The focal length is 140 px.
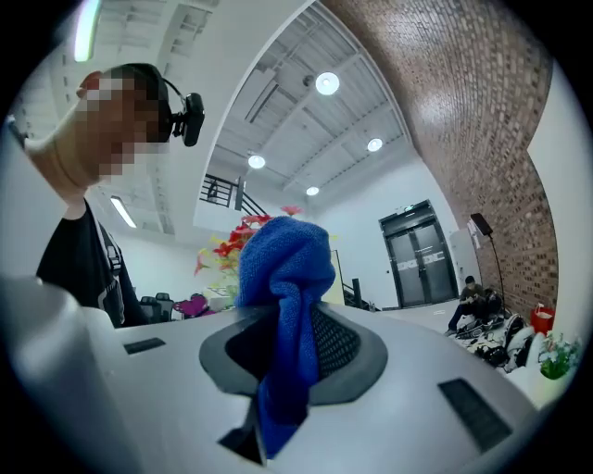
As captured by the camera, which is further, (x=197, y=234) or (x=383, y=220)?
(x=383, y=220)

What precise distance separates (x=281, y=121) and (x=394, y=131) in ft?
13.578

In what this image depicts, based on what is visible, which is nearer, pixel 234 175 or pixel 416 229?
pixel 416 229

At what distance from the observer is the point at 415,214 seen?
378.5cm

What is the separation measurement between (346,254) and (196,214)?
512.9cm

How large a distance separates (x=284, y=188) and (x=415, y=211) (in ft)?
17.454

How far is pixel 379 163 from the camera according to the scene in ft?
15.832

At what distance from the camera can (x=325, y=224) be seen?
648.6cm

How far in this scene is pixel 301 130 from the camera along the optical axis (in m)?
4.120

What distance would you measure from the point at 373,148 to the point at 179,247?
6.676 m

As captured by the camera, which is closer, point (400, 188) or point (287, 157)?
point (400, 188)

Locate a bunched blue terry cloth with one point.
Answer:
[287,296]

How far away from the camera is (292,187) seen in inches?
263.64

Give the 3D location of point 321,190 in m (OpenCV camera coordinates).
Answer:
(1.245, -2.248, 7.050)

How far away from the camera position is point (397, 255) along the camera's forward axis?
4.079m

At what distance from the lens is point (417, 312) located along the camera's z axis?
9.303ft

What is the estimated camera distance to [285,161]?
5.267 metres

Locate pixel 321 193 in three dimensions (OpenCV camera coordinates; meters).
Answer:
(1.275, -2.075, 6.967)
